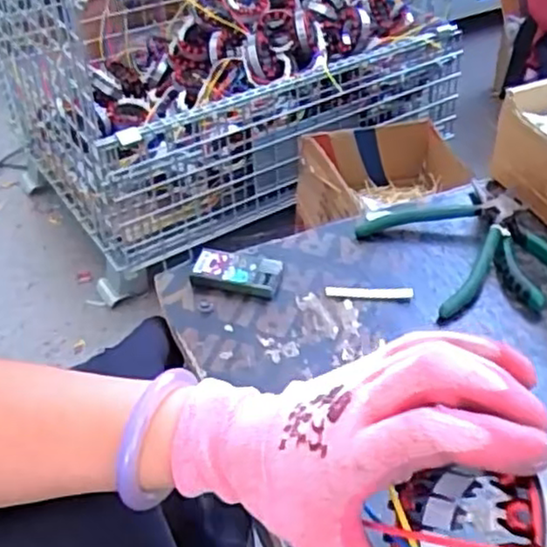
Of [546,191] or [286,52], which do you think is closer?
[546,191]

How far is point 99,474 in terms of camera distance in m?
0.36

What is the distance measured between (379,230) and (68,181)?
37.99 inches

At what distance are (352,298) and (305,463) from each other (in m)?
0.26

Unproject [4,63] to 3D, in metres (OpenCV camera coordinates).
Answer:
(-0.567, -0.446, 1.484)

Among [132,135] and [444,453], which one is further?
[132,135]

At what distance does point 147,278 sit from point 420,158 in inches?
21.57

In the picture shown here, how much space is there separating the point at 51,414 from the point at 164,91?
1.16 m

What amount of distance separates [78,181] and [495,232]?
0.97 m

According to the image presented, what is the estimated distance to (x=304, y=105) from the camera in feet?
4.26

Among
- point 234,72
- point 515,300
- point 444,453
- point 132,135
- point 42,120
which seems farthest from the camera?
point 42,120

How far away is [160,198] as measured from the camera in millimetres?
1243

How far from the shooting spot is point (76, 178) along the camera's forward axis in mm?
1370

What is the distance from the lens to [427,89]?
4.732 feet

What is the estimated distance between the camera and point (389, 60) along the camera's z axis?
1348 millimetres

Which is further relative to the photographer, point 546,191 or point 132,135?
point 132,135

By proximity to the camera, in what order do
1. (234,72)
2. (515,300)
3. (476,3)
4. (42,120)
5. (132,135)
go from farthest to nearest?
(476,3), (42,120), (234,72), (132,135), (515,300)

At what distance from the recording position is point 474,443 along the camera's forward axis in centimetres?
25.0

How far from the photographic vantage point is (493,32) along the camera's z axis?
2142mm

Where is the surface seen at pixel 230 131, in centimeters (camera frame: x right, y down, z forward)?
(-7.6, -25.6, 124.4)

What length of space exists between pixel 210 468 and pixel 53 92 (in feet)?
3.80

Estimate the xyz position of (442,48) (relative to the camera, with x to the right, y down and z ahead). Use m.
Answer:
(0.349, -0.464, 1.394)

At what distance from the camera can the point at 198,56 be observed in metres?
1.42
